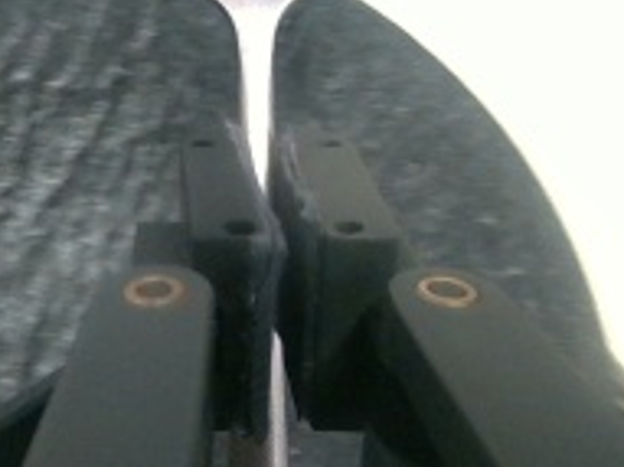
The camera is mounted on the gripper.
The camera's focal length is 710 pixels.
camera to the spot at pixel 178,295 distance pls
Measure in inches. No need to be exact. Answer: approx. 3 in
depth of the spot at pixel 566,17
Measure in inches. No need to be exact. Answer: approx. 8 in
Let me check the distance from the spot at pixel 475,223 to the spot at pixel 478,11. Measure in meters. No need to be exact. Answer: approx. 0.06 m
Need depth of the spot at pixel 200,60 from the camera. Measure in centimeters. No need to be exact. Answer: approx. 15 cm
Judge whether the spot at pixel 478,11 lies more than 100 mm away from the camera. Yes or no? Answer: yes
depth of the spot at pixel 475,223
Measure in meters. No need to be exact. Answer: approx. 0.16 m
